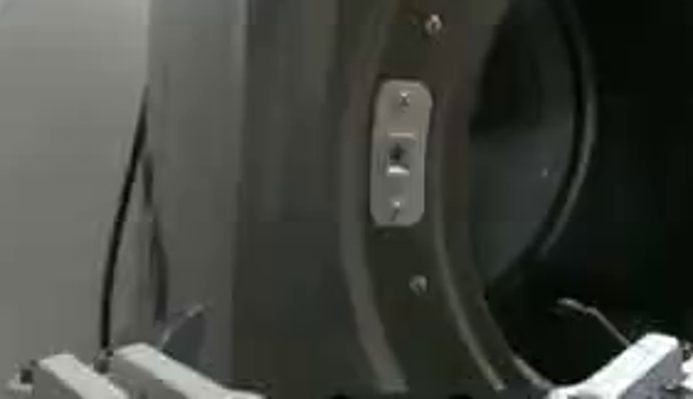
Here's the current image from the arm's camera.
1. I'm trying to figure out if the spot at (40, 217) or the dryer seen at (279, 43) is closer to the camera. Which?
A: the dryer seen at (279, 43)
B: the spot at (40, 217)
A
2. What depth does the camera see the spot at (410, 370) at?
A: 158.3 centimetres
B: 46.4 centimetres
C: 85.7 centimetres
D: 292.6 centimetres
B
3. How far is the spot at (205, 23) from where the picture was taken?
A: 54.3 centimetres
B: 38.8 centimetres
A
4. Compute the depth of the spot at (331, 205) in camera coordinates.
A: 23.8 centimetres
B: 45.1 centimetres
C: 85.7 centimetres
D: 12.5 centimetres
B
5. Judge whether the spot at (55, 245) lies more than 70 centimetres away from the camera.
A: Yes
B: No
A
6. Say how far the dryer seen at (279, 43) is from the spot at (40, 217).
A: 144.4 centimetres
B: 88.2 centimetres
B
7. Depth estimate for the spot at (48, 217), please.
A: 122.0 centimetres
B: 85.2 centimetres
A
